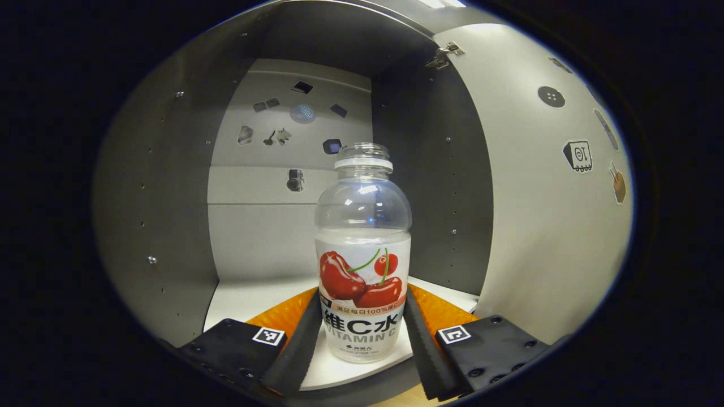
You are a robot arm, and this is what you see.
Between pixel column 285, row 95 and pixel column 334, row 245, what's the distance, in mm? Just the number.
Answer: 413
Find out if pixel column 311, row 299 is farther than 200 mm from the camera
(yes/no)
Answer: No.
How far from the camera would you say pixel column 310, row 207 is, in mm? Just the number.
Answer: 348
